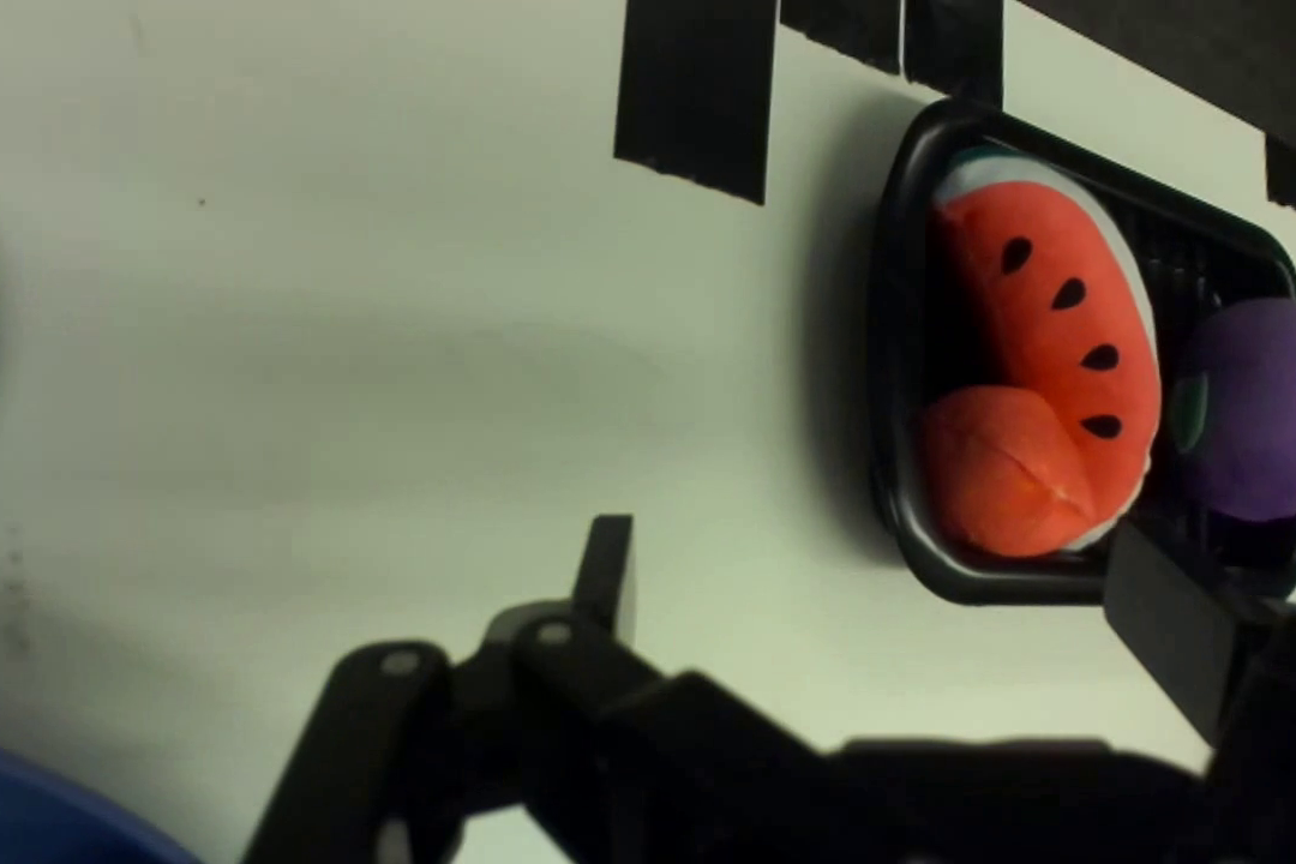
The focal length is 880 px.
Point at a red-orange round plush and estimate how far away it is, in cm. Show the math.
Pixel: (995, 473)
Opposite edges: (987, 386), (1025, 557)
Apparent size = sqrt((1025 - 987)**2 + (557 - 386)**2) = 175 px
Physical size ~ 5.1 cm
Distance from the camera = focal length * physical size / apparent size = 880 * 5.1 / 175 = 25.6 cm
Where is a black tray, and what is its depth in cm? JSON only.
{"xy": [901, 360], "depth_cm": 24.7}
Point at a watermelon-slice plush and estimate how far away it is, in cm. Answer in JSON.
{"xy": [1085, 313], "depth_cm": 25.9}
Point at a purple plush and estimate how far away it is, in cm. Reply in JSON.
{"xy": [1271, 413], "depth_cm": 31.6}
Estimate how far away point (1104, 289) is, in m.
0.260
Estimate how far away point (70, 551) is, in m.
0.166
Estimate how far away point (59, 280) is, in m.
0.168
